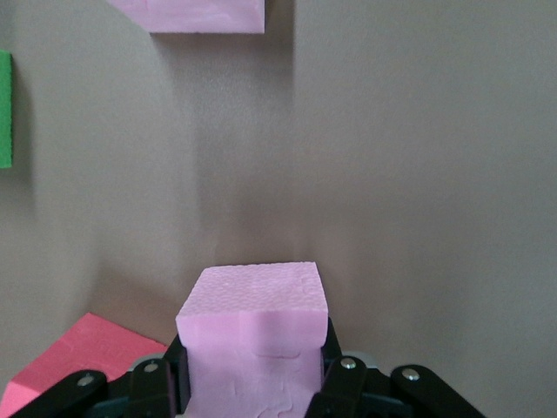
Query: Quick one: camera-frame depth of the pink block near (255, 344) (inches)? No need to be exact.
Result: 5 in
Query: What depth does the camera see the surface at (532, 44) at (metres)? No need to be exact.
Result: 0.16 m
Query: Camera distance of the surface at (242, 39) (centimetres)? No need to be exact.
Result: 16 cm
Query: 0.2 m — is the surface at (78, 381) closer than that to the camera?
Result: yes
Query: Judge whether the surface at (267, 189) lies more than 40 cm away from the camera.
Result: no
